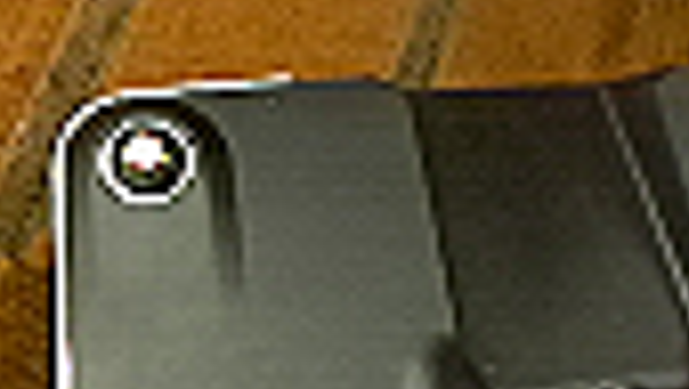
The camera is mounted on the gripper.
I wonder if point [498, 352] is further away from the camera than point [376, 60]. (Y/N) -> N
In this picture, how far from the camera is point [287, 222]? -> 44.9 centimetres
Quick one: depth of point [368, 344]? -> 42.4 centimetres
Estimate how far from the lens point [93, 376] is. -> 40.3 centimetres
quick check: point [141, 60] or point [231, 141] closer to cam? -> Point [231, 141]
